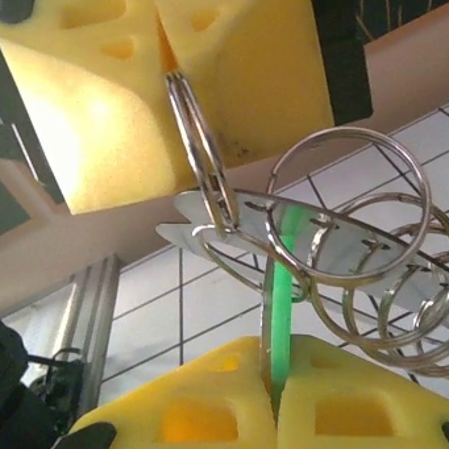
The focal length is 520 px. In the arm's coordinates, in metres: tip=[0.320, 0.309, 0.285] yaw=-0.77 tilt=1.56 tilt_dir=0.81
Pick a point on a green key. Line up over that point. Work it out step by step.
Green key: at (277, 290)
Going straight down, the gripper lands at: (277, 368)
Offset right in the picture: about 0.008 m
Offset up in the picture: about -0.004 m
Picture right, in the arm's axes = (cos(yaw), sin(yaw)) = (cos(-0.77), sin(-0.77)) = (0.718, -0.696)
Picture up, in the arm's axes = (-sin(yaw), cos(yaw)) = (0.696, 0.718)
Move = offset right * picture right + offset up * picture up = 0.008 * (0.718, -0.696) + (-0.004) * (0.696, 0.718) = (0.003, -0.008) m
New position = tip + move = (0.320, 0.309) + (0.003, -0.008) = (0.323, 0.301) m
Distance to move = sqrt(0.003^2 + (-0.008)^2) = 0.009 m
Lined up already (within 0.02 m)? 0.009 < 0.02, so yes
